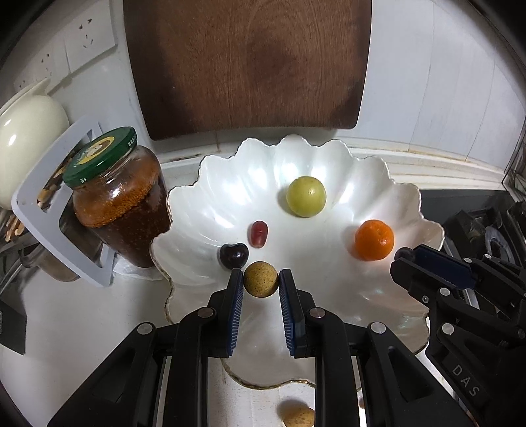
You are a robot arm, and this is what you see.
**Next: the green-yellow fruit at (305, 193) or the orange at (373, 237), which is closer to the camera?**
The orange

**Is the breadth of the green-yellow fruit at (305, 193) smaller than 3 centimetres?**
No

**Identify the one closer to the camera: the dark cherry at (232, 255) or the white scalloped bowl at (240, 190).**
The dark cherry

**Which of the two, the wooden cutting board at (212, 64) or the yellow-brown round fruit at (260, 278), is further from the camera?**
The wooden cutting board

